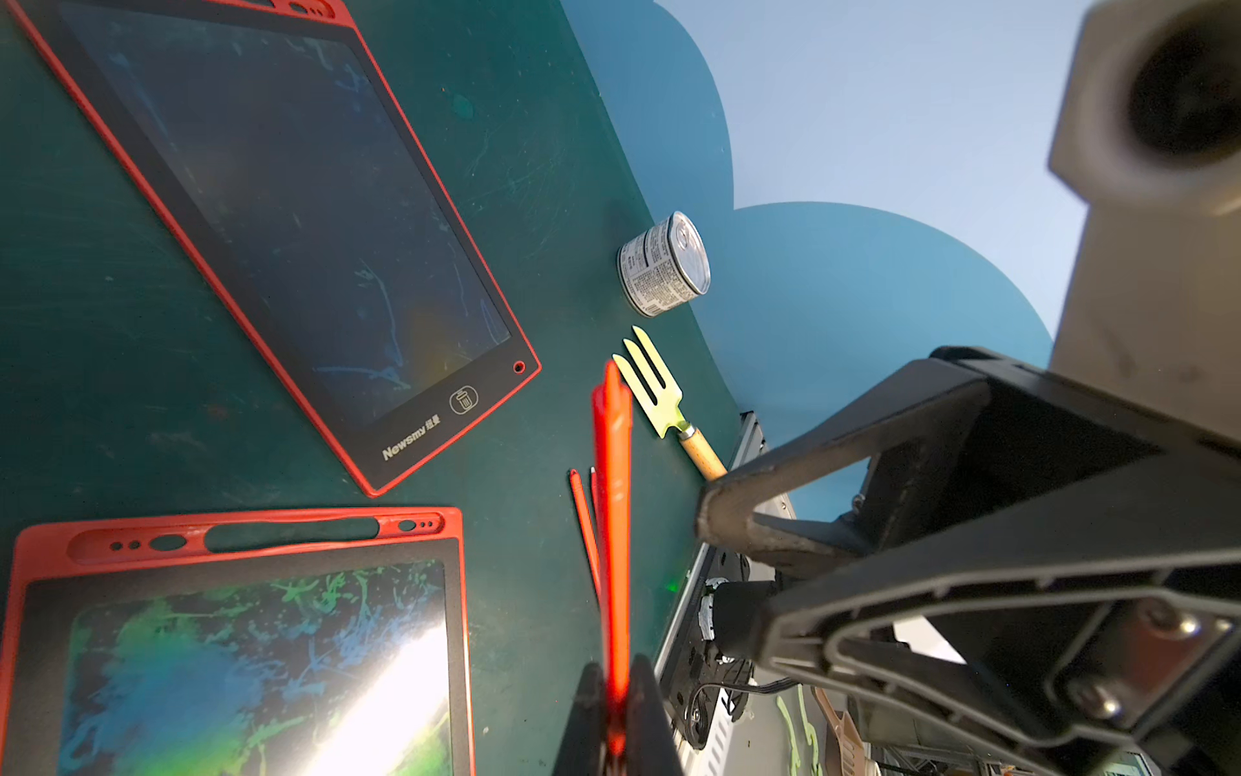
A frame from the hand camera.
- Distance of the tin can from the lens? In centimetres, please. Number only.
= 38.2
- Distance of the fork from the lens? In centimetres, please. Number only.
= 40.9
- Distance of the writing tablet from the lens? In centimetres, please. Number only.
= 15.7
- Measure the width of the tin can from the image. In centimetres, please. Number only.
= 8.9
